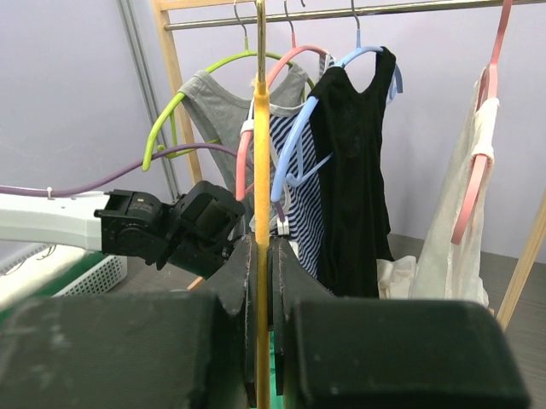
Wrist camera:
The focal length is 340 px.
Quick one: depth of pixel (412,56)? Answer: 27.2 inches
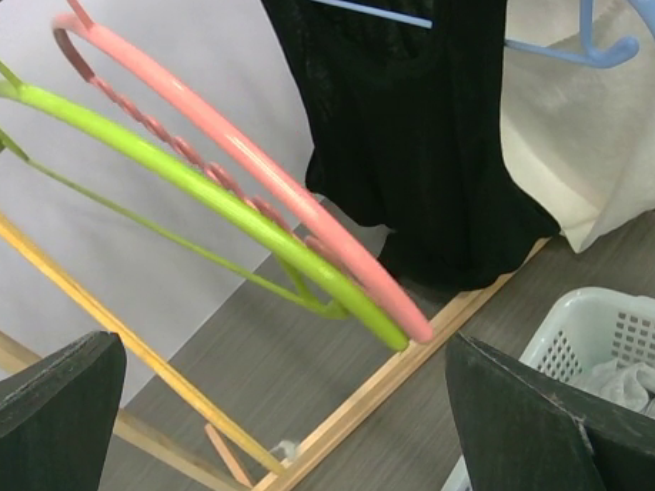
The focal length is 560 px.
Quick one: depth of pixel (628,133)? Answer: 21.4 inches
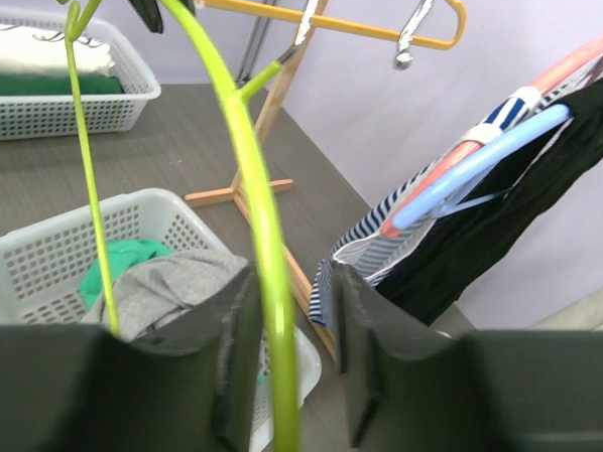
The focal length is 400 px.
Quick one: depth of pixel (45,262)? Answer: 18.7 inches
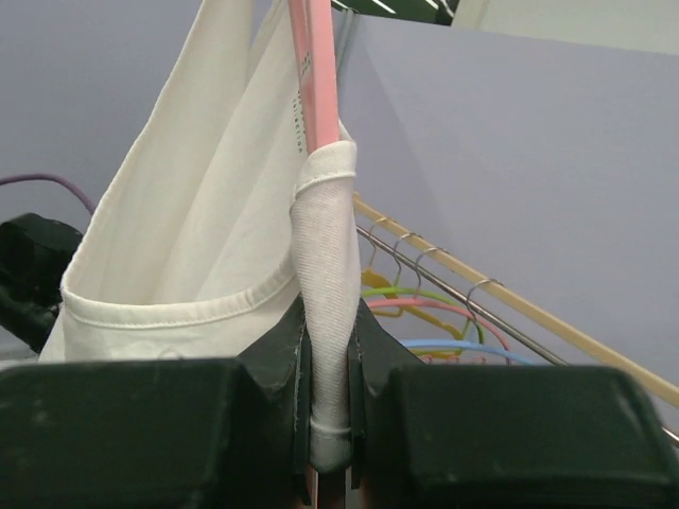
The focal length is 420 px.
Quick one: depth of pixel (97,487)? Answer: 1.1 inches
